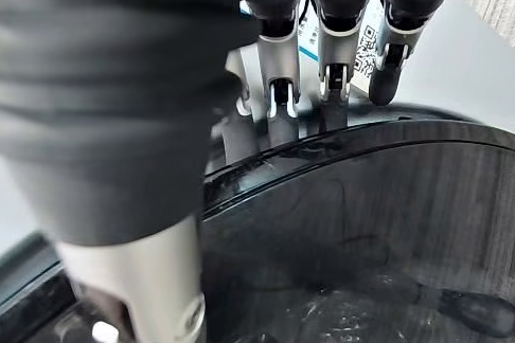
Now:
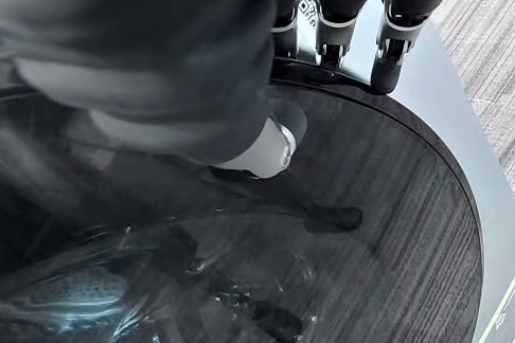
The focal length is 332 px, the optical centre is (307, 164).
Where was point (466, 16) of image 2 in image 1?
out of view
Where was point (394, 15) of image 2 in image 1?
on the gripper
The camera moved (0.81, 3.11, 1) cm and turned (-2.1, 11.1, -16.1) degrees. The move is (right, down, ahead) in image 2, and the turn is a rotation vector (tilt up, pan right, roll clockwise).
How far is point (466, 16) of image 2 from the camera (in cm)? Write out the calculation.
In image 1: out of view, so can't triangulate
Estimated depth: about 88.8 cm
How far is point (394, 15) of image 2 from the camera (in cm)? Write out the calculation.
In image 1: it moves with the camera, so can't triangulate
Estimated depth: about 11.1 cm
